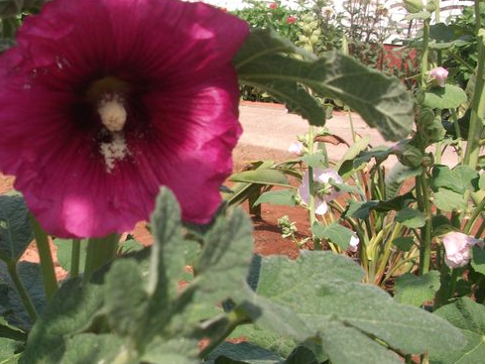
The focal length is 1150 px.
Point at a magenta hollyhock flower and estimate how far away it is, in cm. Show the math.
Pixel: (115, 106)
Edges: (0, 168), (246, 35)
Apparent size = √((246 - 0)² + (168 - 35)²) = 280 px
True size ≈ 11.2 cm
Depth = focal length · true size / apparent size = 1150 · 11.2 / 280 = 46.0 cm
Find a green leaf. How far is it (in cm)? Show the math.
Pixel: (325, 82)
Edges: (238, 53), (413, 118)
Apparent size = √((413 - 238)² + (118 - 53)²) = 187 px
True size ≈ 7.5 cm
Depth = focal length · true size / apparent size = 1150 · 7.5 / 187 = 46.1 cm
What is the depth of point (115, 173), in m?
0.46
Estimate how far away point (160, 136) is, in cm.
46.6
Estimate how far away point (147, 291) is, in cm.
43.8
